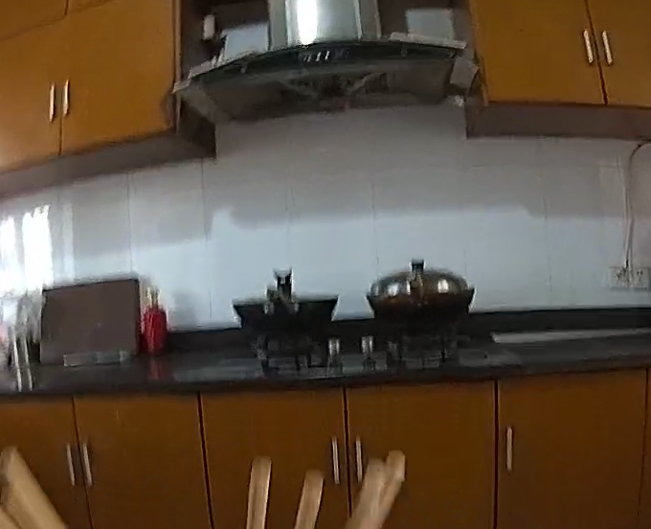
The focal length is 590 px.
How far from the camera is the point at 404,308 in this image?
166.3 cm

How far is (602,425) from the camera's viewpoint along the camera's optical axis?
1.378 metres

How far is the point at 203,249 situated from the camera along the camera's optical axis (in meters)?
2.129

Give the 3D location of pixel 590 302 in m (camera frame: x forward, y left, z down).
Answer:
(1.956, -0.937, 0.102)

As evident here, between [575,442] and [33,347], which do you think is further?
[33,347]

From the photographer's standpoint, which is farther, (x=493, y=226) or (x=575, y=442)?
(x=493, y=226)

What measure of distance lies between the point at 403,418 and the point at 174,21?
4.642ft

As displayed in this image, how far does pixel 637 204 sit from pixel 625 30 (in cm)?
65.5

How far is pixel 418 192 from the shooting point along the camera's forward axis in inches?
80.94

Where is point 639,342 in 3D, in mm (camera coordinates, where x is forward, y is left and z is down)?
(1589, -943, 195)

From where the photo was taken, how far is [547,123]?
6.056ft

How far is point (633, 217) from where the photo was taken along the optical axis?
1.956 m

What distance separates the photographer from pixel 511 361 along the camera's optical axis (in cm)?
144.2

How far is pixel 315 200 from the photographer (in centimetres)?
209.4

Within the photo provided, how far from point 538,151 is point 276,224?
975mm

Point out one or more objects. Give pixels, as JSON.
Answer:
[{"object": "dark countertop", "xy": [585, 340]}]

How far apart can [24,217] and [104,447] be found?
1.203 metres

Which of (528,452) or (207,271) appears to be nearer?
(528,452)
